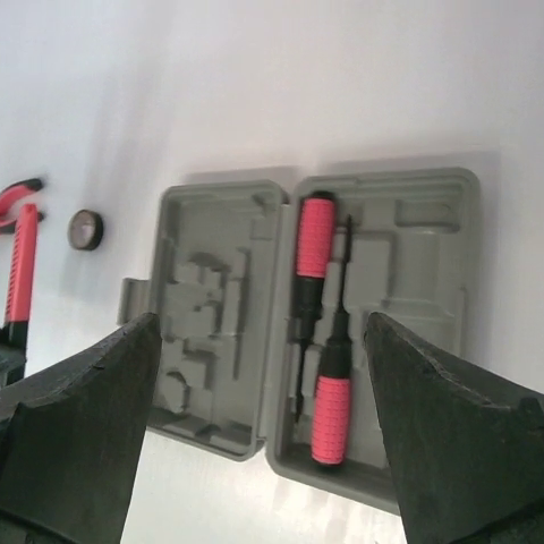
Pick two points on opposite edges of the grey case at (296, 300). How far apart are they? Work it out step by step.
True span ~ 20.4 cm
Edges: (244, 459), (339, 175)
Span in the image = sqrt((339 - 244)**2 + (459 - 175)**2) = 299 px
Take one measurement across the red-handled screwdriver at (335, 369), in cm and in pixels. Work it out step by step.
True span ~ 15.9 cm
Edges: (326, 466), (350, 216)
Span in the image = sqrt((350 - 326)**2 + (466 - 216)**2) = 251 px
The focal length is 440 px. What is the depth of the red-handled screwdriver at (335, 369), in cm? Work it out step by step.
Depth = focal length * true span / span in the image = 440 * 15.9 / 251 = 27.9 cm
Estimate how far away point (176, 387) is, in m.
0.358
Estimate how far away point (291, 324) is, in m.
0.304
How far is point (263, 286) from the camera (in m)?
0.333
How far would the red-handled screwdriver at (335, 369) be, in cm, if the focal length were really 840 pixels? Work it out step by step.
Depth = focal length * true span / span in the image = 840 * 15.9 / 251 = 53.2 cm
